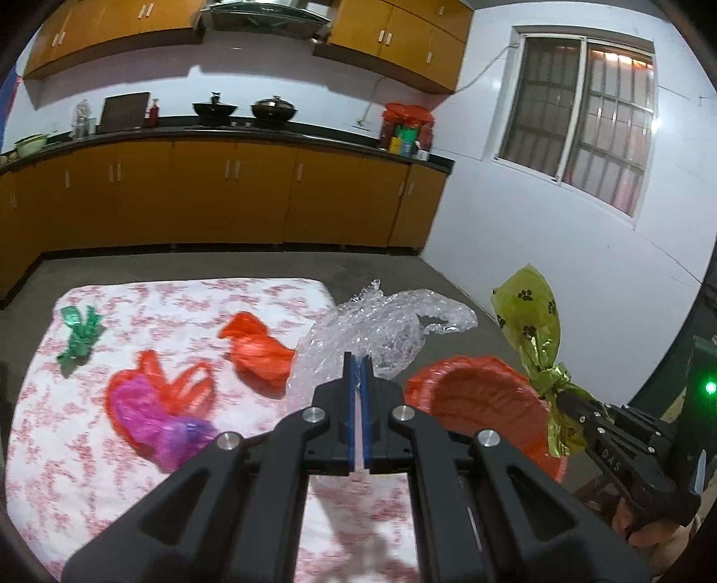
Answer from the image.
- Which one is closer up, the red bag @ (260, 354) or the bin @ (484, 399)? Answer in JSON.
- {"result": "red bag"}
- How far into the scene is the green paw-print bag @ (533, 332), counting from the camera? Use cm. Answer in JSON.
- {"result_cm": 21.9}
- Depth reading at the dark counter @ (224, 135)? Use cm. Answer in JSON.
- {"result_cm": 122.3}
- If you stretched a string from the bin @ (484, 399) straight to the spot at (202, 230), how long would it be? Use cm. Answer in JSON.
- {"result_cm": 166.9}
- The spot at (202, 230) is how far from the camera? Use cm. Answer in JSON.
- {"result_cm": 147.3}
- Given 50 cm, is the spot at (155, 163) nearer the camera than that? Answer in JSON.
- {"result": false}
